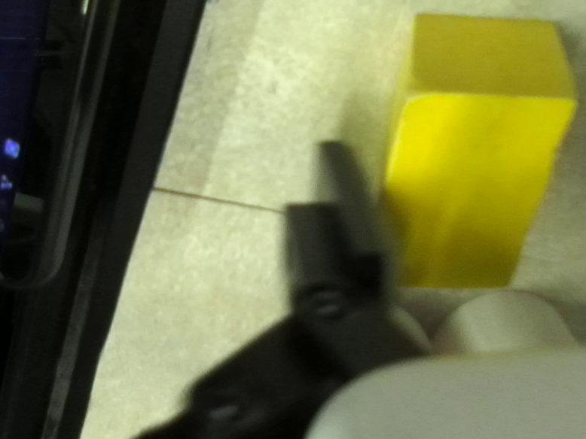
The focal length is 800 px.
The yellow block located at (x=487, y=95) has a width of 29mm.
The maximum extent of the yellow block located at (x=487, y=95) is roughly 53mm.
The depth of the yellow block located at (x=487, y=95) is 130mm.
